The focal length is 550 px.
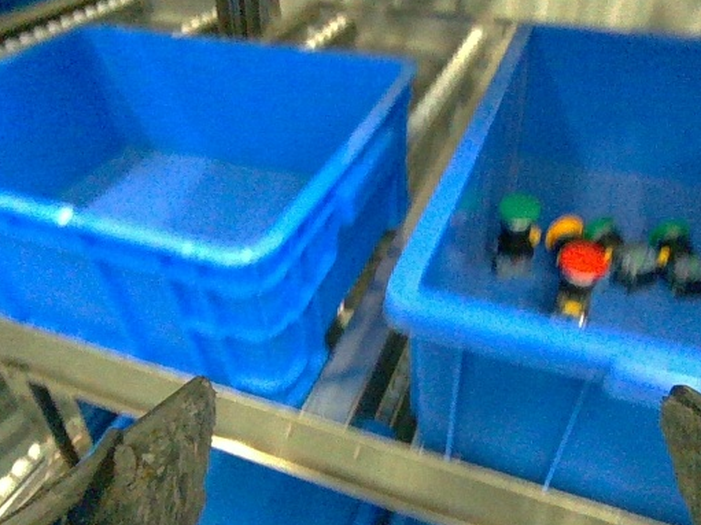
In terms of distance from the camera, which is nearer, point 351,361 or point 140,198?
point 351,361

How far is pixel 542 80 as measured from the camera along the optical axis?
0.632m

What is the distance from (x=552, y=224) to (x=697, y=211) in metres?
0.178

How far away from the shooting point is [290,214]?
0.357 meters

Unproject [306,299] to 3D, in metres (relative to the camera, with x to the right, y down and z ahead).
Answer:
(-0.031, 0.027, 0.394)

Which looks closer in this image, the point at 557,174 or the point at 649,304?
the point at 649,304

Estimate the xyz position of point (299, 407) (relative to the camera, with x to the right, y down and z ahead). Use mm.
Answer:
(-38, 110, 414)

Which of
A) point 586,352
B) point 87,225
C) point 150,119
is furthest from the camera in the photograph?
point 150,119

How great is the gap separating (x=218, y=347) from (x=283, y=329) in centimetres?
5.0

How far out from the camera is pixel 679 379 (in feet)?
0.729

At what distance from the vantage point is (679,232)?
1.772 ft

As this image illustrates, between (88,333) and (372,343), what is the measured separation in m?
0.232

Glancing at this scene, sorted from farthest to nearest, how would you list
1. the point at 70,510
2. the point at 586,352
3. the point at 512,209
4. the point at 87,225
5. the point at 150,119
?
the point at 150,119 > the point at 512,209 > the point at 87,225 > the point at 586,352 > the point at 70,510

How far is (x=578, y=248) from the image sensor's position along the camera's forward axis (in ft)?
1.579

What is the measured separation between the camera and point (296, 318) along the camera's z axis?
39.2 cm

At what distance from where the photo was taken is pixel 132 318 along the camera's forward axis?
0.409 m

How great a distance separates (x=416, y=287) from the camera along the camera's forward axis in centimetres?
28.5

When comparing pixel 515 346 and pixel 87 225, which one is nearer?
pixel 515 346

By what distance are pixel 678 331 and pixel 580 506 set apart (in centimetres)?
24.2

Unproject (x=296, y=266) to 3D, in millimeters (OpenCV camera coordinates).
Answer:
(-36, 3, 378)

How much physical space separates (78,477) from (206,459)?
30 mm

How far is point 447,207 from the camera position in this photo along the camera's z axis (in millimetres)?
338

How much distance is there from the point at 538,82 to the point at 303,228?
41.4 cm
